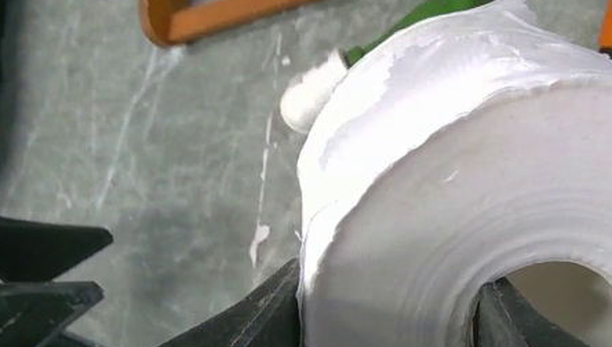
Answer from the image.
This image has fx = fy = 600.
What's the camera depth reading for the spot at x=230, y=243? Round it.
47 cm
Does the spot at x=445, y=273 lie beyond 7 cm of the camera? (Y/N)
Y
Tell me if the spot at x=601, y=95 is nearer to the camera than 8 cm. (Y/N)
N
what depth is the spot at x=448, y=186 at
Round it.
11 cm
